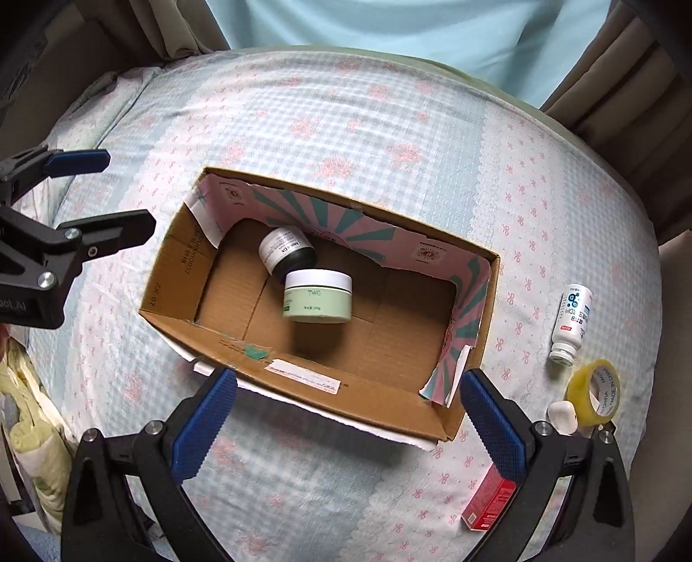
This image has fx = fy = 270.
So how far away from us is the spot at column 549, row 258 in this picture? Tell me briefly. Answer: Estimated at 306 millimetres.
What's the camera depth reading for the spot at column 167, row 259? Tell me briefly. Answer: 233 millimetres.
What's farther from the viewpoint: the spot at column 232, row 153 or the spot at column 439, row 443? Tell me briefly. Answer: I'd go with the spot at column 232, row 153.
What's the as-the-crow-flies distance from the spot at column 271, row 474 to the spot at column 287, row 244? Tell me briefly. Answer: Around 275 millimetres.
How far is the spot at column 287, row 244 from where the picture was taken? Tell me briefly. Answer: The camera is 266 millimetres from the spot at column 287, row 244.
